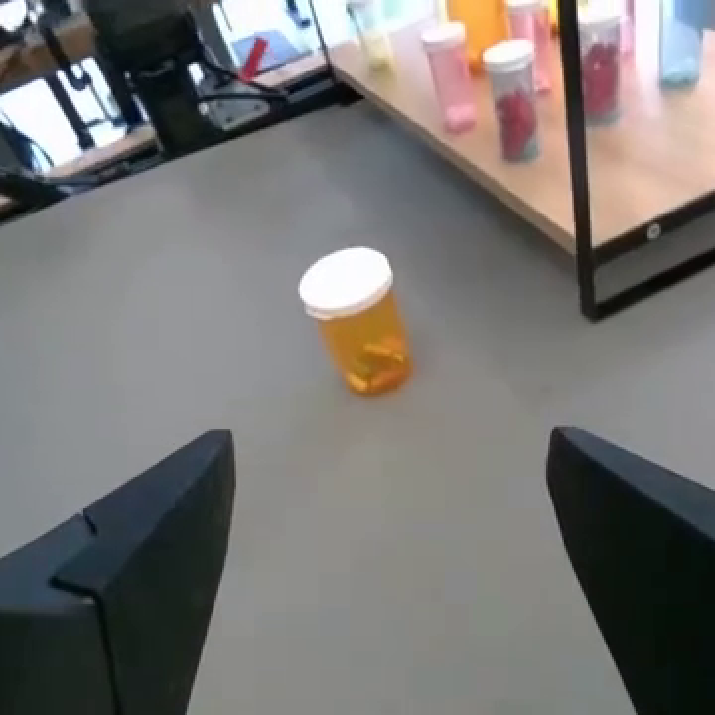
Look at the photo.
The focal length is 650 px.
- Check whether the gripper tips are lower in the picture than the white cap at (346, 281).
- Yes.
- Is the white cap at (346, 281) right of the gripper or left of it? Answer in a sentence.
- From the hand's current position, the white cap at (346, 281) is to the left.
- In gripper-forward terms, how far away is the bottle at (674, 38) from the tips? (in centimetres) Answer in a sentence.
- Depth-wise, along the approach, the bottle at (674, 38) lies in front of the fingers by 31.6 cm.
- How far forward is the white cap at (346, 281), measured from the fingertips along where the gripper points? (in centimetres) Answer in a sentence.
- Projected onto the approach axis, the distance from the fingertips to the white cap at (346, 281) comes to 20.6 cm.
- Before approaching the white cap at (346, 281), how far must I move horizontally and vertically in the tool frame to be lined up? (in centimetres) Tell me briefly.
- Move the gripper 1.1 cm left and 2.1 cm down.
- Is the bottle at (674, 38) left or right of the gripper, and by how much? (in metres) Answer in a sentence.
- With respect to the gripper tips, the lateral displacement of the bottle at (674, 38) is 0.178 m right.
